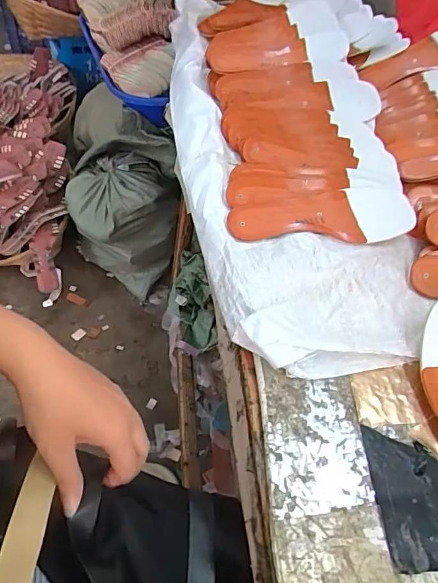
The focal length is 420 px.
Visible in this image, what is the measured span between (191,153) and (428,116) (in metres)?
0.372

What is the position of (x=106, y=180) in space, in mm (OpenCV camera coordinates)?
(-304, -301, 1138)

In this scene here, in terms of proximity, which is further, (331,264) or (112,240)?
(112,240)

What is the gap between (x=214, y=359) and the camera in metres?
1.084

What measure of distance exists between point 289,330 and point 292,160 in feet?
0.909

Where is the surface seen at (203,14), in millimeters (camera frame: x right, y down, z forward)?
(-30, -541, 817)

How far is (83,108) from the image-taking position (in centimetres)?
143.5

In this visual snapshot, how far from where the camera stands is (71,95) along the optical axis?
1603 mm

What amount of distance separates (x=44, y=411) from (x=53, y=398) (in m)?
0.013

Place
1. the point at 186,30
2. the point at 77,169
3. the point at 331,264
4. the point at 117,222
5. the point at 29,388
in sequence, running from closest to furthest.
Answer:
the point at 29,388 → the point at 331,264 → the point at 186,30 → the point at 117,222 → the point at 77,169

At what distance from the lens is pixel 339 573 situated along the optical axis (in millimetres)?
318

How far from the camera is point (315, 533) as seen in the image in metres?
0.331

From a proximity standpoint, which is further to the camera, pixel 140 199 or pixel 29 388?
pixel 140 199

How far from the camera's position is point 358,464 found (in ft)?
1.219

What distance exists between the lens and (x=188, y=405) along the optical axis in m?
0.969

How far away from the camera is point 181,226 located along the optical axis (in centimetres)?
106.3

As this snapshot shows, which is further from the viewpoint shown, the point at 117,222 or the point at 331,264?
the point at 117,222

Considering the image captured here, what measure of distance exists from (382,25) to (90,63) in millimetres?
1471

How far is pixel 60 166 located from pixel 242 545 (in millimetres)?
1247

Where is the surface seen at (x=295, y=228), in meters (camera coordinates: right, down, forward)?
(0.094, -0.077, 0.514)

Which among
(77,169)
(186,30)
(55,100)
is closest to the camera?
(186,30)

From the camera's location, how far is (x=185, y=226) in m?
1.054

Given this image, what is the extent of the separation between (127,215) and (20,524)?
895 mm
